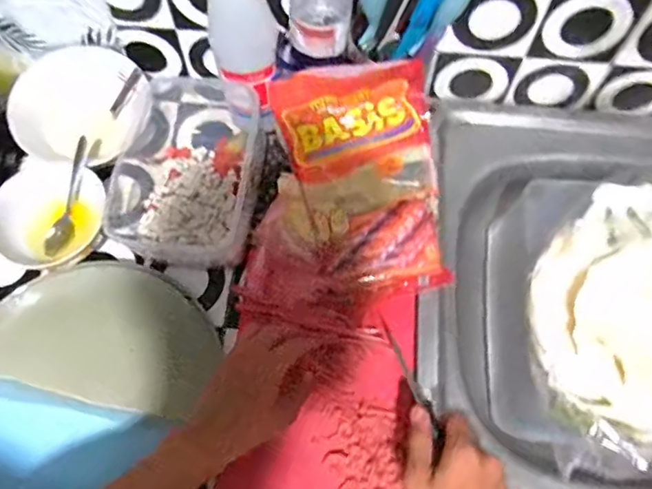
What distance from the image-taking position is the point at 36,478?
1.733 ft

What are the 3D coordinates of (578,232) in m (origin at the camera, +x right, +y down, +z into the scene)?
(0.250, -0.012, 0.538)

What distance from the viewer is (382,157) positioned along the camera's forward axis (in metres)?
0.547

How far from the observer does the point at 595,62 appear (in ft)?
1.993

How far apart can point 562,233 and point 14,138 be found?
605mm

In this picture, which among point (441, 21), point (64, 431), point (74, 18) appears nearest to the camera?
point (441, 21)

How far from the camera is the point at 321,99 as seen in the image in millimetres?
545

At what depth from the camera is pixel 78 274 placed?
56.6 cm

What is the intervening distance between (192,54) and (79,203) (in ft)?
0.691

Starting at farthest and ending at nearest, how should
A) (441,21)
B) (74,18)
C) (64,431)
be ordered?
(74,18), (64,431), (441,21)

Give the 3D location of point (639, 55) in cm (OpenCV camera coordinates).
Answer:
(33.8, -20.4, 58.5)

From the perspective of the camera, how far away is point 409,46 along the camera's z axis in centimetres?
52.2

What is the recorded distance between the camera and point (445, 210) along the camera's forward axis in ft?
2.098

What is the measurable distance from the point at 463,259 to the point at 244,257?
0.292 m

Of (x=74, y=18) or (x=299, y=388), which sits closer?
(x=299, y=388)

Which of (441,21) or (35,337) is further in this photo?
(35,337)

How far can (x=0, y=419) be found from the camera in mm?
535

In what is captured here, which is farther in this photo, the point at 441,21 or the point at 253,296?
the point at 253,296

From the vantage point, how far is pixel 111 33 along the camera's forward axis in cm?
63.3

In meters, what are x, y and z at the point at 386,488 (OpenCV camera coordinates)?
(0.055, 0.221, 0.497)

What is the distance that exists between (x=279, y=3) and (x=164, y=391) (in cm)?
41.4

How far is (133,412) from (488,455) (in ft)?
1.135

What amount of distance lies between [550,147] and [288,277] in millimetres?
356
